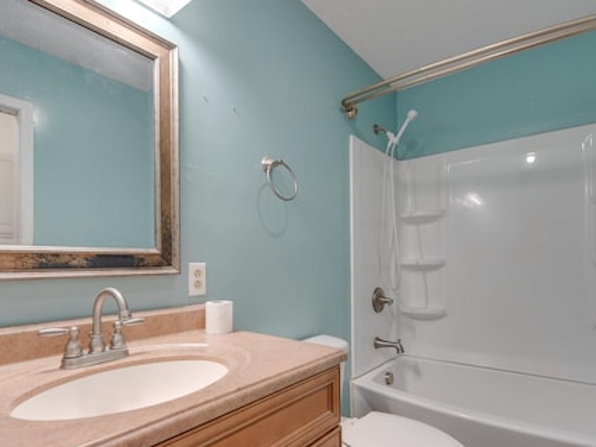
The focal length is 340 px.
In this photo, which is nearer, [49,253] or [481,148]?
[49,253]

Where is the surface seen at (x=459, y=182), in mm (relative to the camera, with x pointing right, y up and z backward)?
(1047, 244, -2219)

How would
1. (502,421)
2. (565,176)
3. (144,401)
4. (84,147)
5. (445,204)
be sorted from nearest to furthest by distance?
1. (144,401)
2. (84,147)
3. (502,421)
4. (565,176)
5. (445,204)

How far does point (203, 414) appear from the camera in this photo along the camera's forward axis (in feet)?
1.64

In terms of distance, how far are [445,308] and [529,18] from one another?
1641mm

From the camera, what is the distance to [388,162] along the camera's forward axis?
7.60ft

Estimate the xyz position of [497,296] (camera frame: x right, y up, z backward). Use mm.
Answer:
(1216, -463, -1999)

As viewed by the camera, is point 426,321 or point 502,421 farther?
point 426,321

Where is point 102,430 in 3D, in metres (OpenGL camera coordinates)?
(-0.26, -0.28, -0.42)

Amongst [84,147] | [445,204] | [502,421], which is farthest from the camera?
[445,204]

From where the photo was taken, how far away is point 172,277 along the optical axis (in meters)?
1.07

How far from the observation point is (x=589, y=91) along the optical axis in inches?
75.3

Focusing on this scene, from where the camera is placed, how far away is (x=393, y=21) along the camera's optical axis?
1878mm

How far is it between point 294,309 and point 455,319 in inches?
48.9

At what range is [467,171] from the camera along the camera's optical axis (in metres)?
2.19

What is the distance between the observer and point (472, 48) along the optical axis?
6.87 ft

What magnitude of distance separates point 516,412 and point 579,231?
3.50 feet

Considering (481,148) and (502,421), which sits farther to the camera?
(481,148)

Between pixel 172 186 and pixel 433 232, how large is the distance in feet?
5.85

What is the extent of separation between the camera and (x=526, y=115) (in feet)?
6.81

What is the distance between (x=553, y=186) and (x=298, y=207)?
1.48 metres

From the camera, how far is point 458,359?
2065mm

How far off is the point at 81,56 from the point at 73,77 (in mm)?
66
